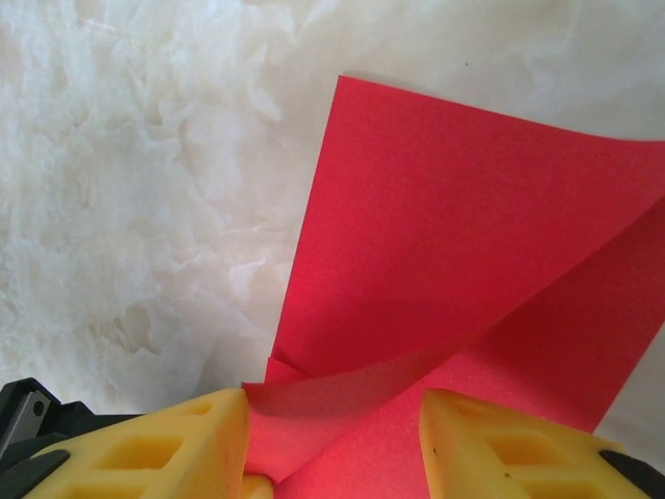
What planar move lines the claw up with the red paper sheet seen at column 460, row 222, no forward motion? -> 3.1 centimeters to the right / 3.6 centimeters up
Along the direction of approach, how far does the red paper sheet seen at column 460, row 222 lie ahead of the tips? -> about 2.5 centimeters
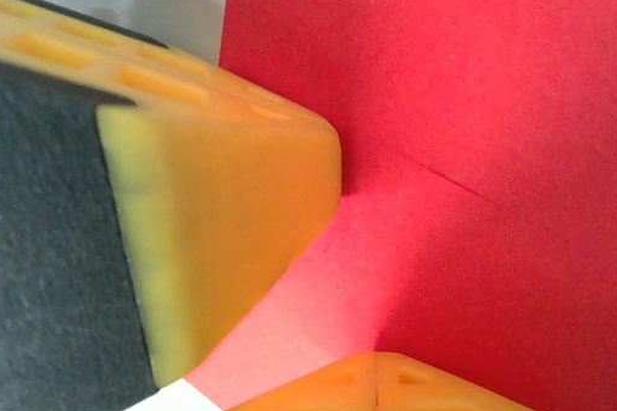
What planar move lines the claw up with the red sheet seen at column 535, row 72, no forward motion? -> 2.0 centimeters to the right / 6.0 centimeters up
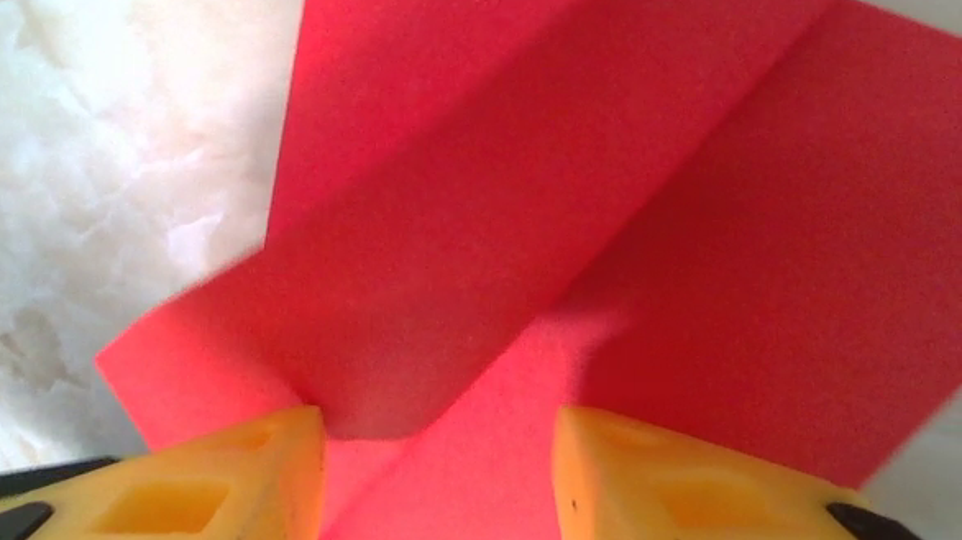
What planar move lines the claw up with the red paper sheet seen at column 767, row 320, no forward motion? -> 3.5 centimeters to the right / 3.0 centimeters up
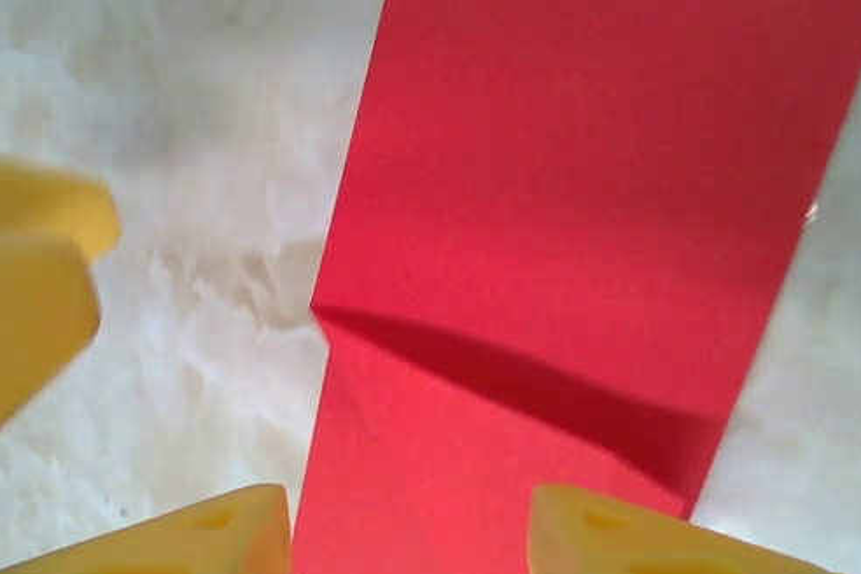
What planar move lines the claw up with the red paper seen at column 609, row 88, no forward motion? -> 4.0 centimeters to the right / 4.4 centimeters up
